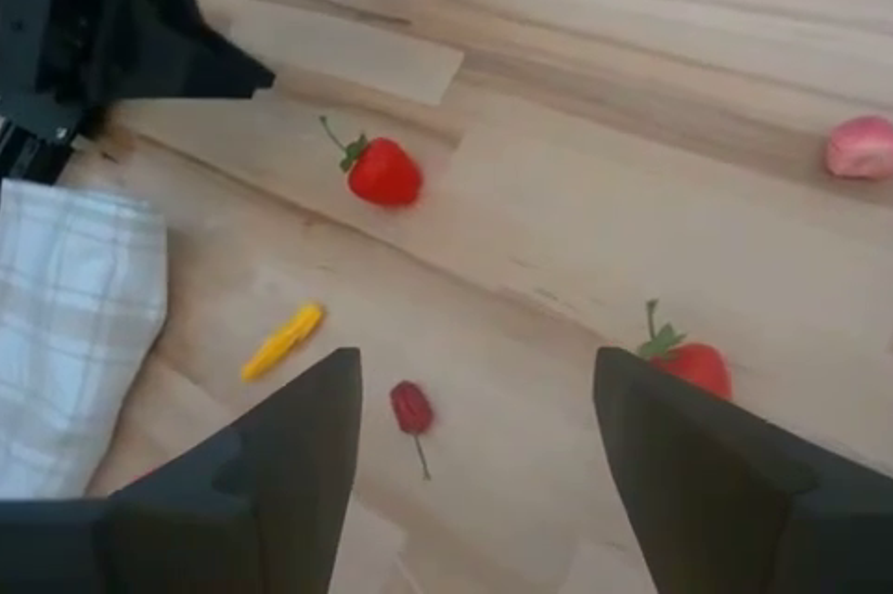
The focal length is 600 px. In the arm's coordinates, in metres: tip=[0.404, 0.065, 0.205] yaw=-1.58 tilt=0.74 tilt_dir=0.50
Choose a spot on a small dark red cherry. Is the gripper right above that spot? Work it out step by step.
Small dark red cherry: at (411, 411)
Spot straight below the gripper: (626, 405)
Error right in the picture ≈ -0.112 m
Error up in the picture ≈ -0.001 m
Picture right, in the arm's axes = (cos(yaw), sin(yaw)) = (cos(-1.58), sin(-1.58)) = (-0.009, -1.000)
Picture up, in the arm's axes = (-sin(yaw), cos(yaw)) = (1.000, -0.009)
Move = error right × picture right + error up × picture up = -0.112 × (-0.009, -1.000) + (-0.001) × (1.000, -0.009) = (0.000, 0.112) m
Target = tip + move = (0.404, 0.065) + (0.000, 0.112) = (0.404, 0.177) m
Distance to move = √(0.000² + 0.112²) = 0.112 m
Lined up (within 0.02 m)? 0.112 ≥ 0.02, so no
